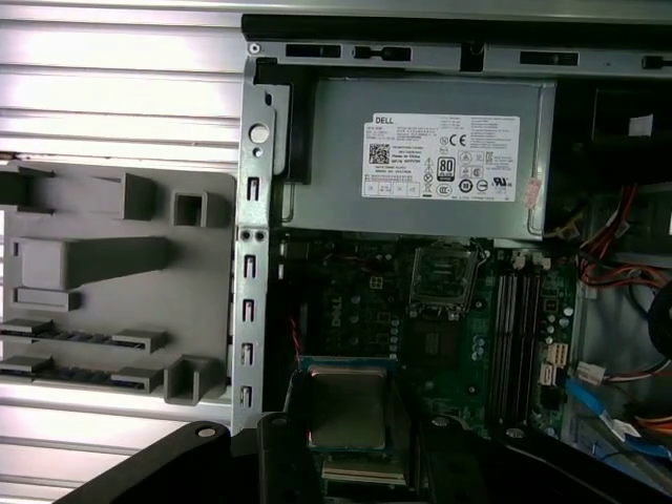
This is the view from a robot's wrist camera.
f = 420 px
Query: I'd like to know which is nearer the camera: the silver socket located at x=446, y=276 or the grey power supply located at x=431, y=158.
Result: grey power supply
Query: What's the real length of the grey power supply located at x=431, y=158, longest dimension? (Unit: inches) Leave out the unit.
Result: 4.7
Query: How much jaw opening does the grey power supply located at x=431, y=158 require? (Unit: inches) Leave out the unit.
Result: 3.1
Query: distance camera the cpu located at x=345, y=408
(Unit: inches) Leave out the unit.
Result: 6.2
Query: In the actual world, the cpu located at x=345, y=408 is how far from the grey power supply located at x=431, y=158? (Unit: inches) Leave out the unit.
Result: 5.1
